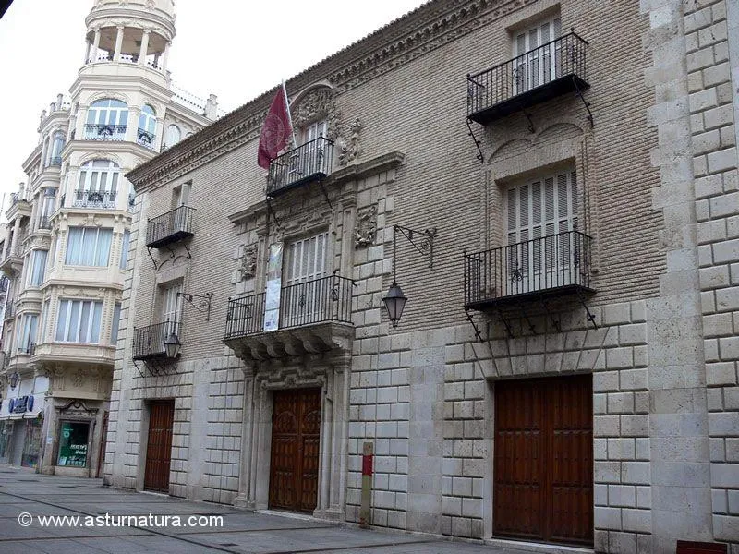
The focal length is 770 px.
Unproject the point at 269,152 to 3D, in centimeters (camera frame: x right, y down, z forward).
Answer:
(-250, -309, 1909)

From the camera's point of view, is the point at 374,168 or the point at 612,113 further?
the point at 374,168

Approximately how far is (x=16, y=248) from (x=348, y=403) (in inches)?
1306

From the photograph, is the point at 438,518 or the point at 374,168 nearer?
the point at 438,518

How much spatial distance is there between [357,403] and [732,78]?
921 cm

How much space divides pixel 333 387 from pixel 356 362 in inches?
31.9

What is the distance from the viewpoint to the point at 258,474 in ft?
59.5

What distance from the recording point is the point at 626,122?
12477mm

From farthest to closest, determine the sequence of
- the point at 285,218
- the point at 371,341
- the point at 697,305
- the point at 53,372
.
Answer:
the point at 53,372 → the point at 285,218 → the point at 371,341 → the point at 697,305

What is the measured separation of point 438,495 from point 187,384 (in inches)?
393

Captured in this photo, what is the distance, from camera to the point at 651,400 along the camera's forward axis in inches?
441

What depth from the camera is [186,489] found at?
20.7 m

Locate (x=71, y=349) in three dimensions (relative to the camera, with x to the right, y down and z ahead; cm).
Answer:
(-1305, 318, 3359)

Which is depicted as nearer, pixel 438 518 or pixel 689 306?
pixel 689 306

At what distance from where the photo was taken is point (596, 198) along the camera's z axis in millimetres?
12586

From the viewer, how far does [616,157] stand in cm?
1250

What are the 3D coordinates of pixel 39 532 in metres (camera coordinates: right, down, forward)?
(-5.18, 4.00, 12.02)

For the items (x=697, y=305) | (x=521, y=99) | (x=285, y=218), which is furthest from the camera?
(x=285, y=218)

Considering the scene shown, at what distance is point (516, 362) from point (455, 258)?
251 centimetres

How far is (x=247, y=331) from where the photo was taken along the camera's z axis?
62.1ft

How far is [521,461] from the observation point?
1305cm

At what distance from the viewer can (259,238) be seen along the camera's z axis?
20.0 m

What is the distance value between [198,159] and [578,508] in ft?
53.2
